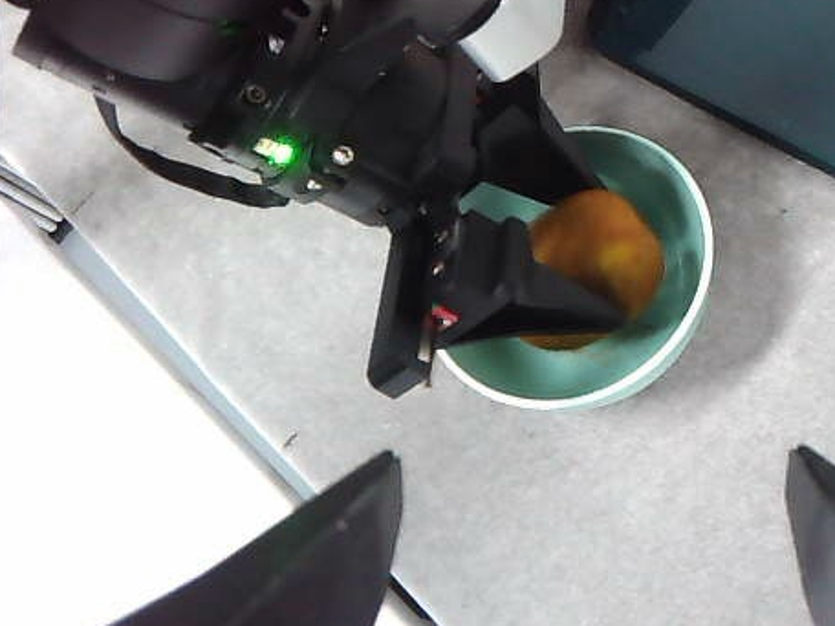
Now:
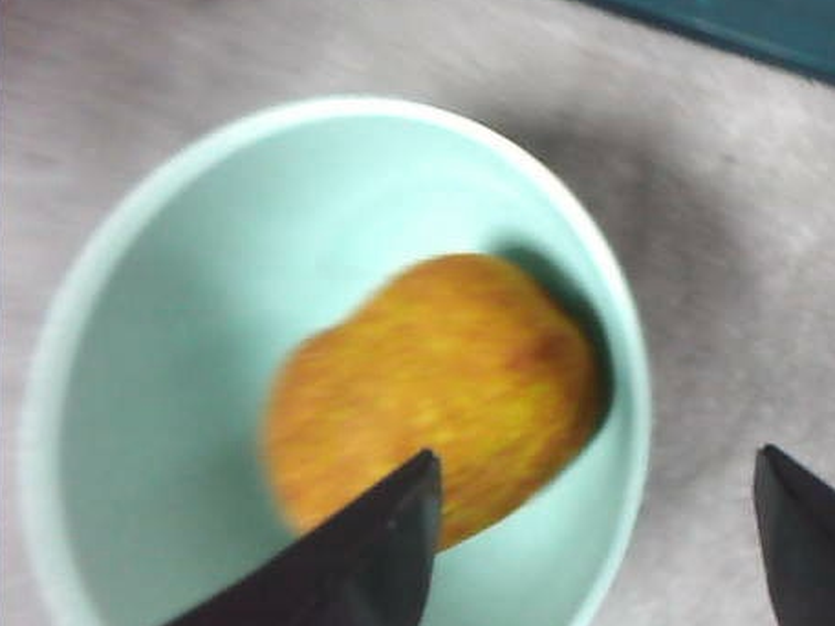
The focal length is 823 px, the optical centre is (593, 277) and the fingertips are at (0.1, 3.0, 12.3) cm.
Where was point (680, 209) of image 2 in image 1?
[751, 230]
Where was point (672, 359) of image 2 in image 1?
[729, 306]
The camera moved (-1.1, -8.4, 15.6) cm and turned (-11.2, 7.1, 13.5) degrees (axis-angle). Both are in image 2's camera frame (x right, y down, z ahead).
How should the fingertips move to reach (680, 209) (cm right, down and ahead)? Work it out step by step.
Same point in image 1: (751, 230)
Lens distortion: small
Corrected for the turn = (751, 230) rotated by (11.2, -7.1, -13.5) degrees = (617, 43)
Shift in y = 43 - 209 = -166 px
Pixels from centre = 43 - 277 = -234 px
Depth = (focal length * move down - pixels from centre * move ahead) / shift = (823 * (-8.4) - (-234) * 15.6) / (-166) = (-6913.2 - (-3650.4)) / (-166) = -3262.8 / (-166) = 19.7 cm
Right of the camera = (x - centre x) * depth / focal length = (680 - 593) * 19.7 / 823 = 2.1 cm
Down from the camera = (y - centre y) * depth / focal length = (209 - 277) * 19.7 / 823 = -1.6 cm
From the fingertips = (right, down, depth) - fingertips = (2.1, -1.6, 19.7) - (0.1, 3.0, 12.3) = (2.0, -4.6, 7.4) cm
Between the fingers? no
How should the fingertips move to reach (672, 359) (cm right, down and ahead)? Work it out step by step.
Same point in image 1: (729, 306)
Lens distortion: small
Corrected for the turn = (729, 306) rotated by (11.2, -7.1, -13.5) degrees = (612, 125)
Shift in y = 125 - 359 = -234 px
Pixels from centre = 125 - 277 = -152 px
Depth = (focal length * move down - pixels from centre * move ahead) / shift = (823 * (-8.4) - (-152) * 15.6) / (-234) = (-6913.2 - (-2371.2)) / (-234) = -4542 / (-234) = 19.4 cm
Right of the camera = (x - centre x) * depth / focal length = (672 - 593) * 19.4 / 823 = 1.9 cm
Down from the camera = (y - centre y) * depth / focal length = (359 - 277) * 19.4 / 823 = 1.9 cm
From the fingertips = (right, down, depth) - fingertips = (1.9, 1.9, 19.4) - (0.1, 3.0, 12.3) = (1.8, -1.1, 7.1) cm
Between the fingers? no
